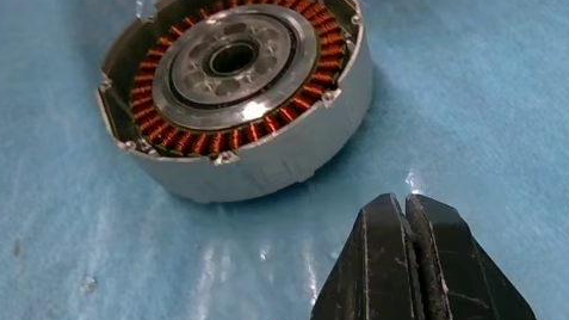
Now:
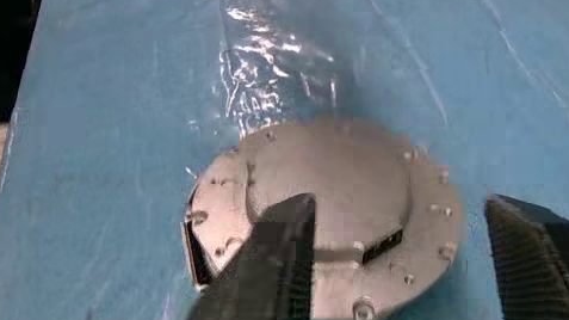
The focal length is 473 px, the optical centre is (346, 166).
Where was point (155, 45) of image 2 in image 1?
out of view
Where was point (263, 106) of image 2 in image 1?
hidden
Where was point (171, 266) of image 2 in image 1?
[101, 179]
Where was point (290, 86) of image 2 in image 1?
out of view
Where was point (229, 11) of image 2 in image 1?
out of view
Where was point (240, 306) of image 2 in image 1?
on the gripper
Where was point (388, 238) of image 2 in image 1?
moved
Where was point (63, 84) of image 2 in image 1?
out of view
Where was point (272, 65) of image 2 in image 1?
out of view
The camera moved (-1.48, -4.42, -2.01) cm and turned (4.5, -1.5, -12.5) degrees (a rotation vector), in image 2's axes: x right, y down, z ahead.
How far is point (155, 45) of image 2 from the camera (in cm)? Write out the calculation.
Same point in image 1: out of view, so can't triangulate
Estimated depth ≈ 30.3 cm
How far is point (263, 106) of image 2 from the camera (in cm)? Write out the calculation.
Same point in image 1: hidden, so can't triangulate
Estimated depth ≈ 26.0 cm
